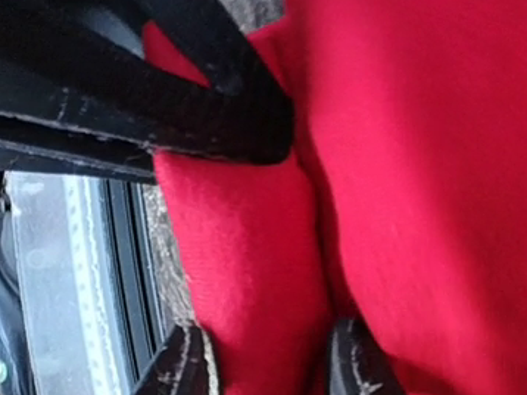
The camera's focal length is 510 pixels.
do i go right to grab the red fabric at pixel (510, 56)? True or false?
true
At what distance from the camera does the red fabric at pixel (510, 56) appear, in cm?
6
